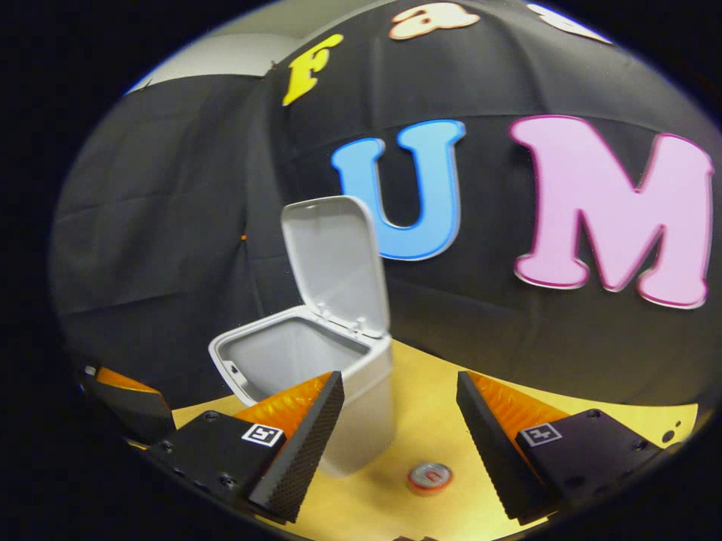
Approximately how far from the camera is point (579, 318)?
0.867 ft

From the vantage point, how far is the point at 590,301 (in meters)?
0.241

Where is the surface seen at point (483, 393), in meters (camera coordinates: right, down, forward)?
(0.062, 0.075, 0.100)

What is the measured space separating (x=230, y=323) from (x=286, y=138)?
747 mm

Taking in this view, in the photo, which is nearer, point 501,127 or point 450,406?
point 501,127

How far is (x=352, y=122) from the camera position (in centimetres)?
46.2

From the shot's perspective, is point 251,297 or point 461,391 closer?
point 461,391

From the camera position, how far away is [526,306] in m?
0.350

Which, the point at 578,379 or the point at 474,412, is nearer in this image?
the point at 474,412

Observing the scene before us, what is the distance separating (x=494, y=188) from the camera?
32.6 centimetres

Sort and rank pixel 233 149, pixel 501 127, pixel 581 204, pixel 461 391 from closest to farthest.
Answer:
pixel 461 391
pixel 581 204
pixel 501 127
pixel 233 149

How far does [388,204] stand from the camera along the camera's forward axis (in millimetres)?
496

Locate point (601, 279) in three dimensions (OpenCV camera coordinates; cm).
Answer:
(35.0, 1.2, 21.9)

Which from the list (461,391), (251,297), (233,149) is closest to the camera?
(461,391)

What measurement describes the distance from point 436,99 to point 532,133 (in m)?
0.192

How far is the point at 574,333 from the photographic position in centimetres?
27.7

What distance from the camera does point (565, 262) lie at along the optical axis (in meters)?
0.264

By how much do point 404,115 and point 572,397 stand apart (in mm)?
758

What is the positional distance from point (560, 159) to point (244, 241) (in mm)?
846

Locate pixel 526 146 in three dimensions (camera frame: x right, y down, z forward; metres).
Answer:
(0.231, -0.213, 0.245)

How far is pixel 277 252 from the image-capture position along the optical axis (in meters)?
0.768

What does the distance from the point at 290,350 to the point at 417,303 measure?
300 mm

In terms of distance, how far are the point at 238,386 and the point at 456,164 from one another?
48.6 centimetres
